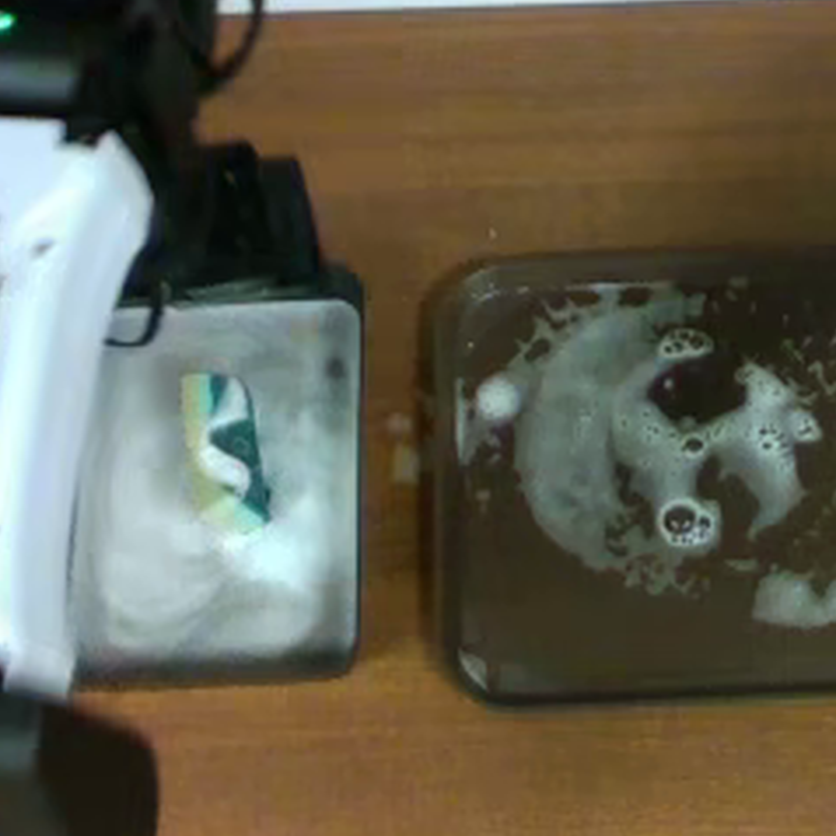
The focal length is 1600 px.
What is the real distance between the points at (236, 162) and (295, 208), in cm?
3.5
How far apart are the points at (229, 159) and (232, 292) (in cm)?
5.9
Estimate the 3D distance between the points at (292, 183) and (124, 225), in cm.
21.1
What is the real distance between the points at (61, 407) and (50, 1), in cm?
13.5
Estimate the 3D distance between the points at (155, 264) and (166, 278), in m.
0.02
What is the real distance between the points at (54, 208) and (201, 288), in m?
0.20
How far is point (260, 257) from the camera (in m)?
0.70
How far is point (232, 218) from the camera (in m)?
0.70
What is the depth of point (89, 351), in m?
0.53
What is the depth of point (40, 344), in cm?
49.0
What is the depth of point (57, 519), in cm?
50.5
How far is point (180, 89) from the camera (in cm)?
55.6
